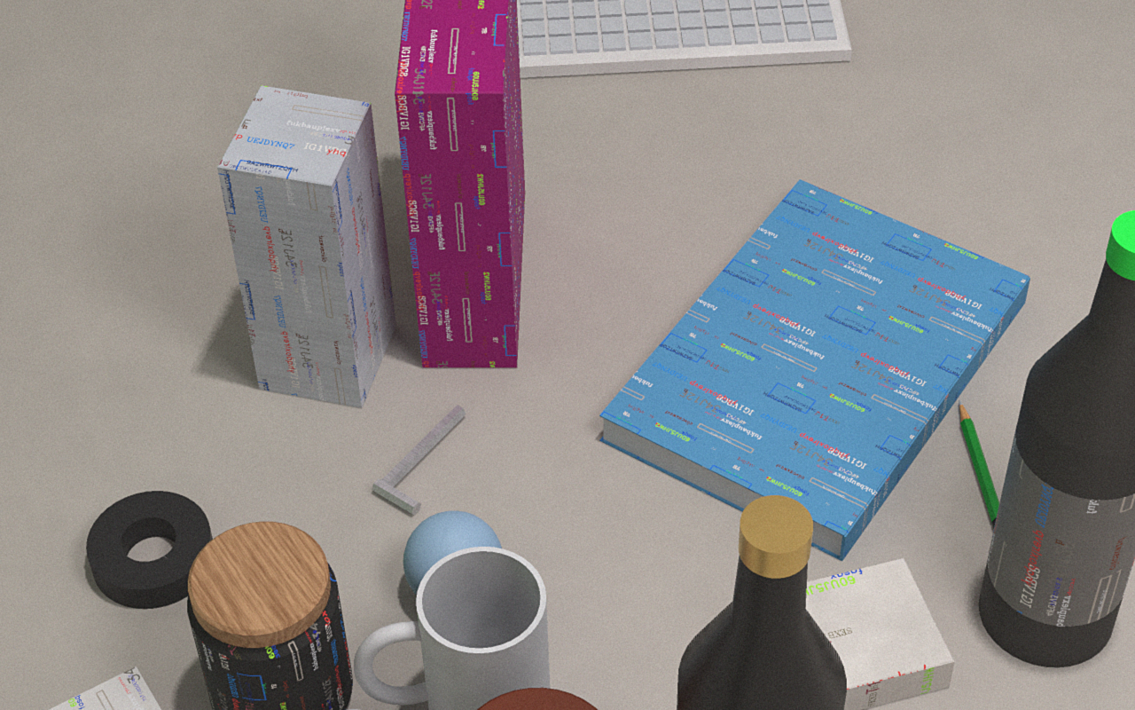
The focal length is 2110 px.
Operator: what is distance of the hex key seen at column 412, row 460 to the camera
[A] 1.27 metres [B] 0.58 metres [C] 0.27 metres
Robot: A
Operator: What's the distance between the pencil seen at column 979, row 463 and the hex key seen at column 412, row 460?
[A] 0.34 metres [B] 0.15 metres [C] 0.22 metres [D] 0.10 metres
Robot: A
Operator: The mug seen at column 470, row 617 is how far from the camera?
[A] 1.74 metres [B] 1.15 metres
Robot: B
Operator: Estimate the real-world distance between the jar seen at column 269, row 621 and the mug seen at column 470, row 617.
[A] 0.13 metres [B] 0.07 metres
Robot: A
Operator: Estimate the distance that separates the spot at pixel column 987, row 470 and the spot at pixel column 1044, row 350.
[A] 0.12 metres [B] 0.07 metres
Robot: A
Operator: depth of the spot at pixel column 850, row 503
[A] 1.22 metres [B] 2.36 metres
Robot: A
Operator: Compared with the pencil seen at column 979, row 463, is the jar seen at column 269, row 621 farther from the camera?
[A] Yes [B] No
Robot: B
